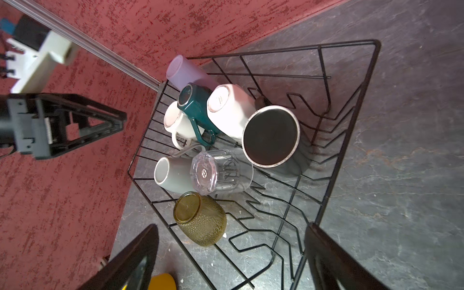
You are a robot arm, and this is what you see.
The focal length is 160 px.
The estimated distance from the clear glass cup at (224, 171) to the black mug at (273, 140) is 9.7 cm.
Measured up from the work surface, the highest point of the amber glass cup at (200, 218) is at 13.5 cm.
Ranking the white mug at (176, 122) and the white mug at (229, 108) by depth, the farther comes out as the white mug at (176, 122).
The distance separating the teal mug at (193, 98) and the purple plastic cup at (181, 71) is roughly 9.0 cm.
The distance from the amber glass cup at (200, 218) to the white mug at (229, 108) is 16.4 cm.
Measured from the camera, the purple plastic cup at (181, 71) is 36.4 cm away.
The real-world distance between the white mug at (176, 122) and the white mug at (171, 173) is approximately 12.7 cm.
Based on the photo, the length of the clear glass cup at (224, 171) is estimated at 11.3 cm.
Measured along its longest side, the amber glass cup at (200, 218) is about 9.5 cm.
